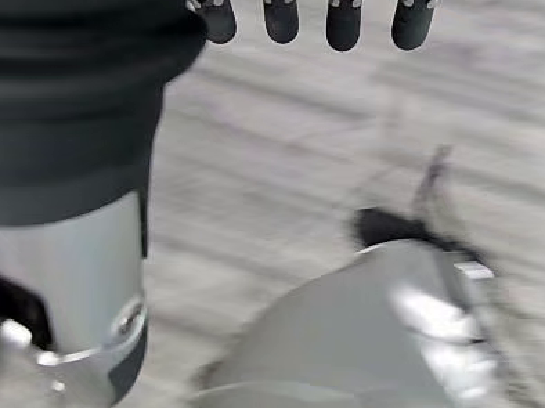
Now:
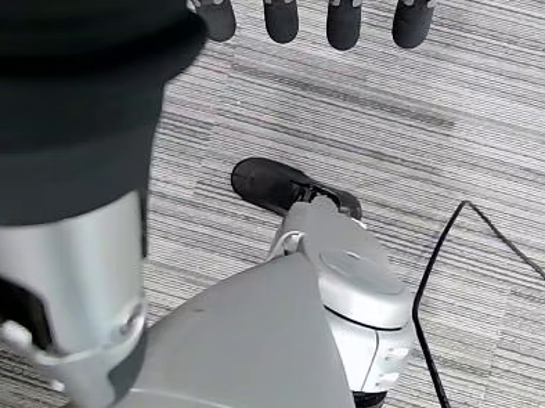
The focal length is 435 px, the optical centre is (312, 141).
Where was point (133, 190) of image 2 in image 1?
on the gripper
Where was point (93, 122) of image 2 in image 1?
on the gripper
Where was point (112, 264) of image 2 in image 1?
on the gripper
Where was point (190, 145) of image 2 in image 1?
hidden
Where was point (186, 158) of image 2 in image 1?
hidden
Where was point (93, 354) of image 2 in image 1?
on the gripper
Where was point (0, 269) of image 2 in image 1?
on the gripper
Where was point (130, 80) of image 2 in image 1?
on the gripper
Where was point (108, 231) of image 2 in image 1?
on the gripper
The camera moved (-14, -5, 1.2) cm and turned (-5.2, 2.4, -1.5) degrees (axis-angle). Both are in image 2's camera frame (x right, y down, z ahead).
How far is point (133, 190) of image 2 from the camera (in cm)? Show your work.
In image 1: it moves with the camera, so can't triangulate
Estimated depth ~ 7.5 cm
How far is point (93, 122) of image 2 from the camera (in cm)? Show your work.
In image 1: it moves with the camera, so can't triangulate
Estimated depth ~ 6.3 cm
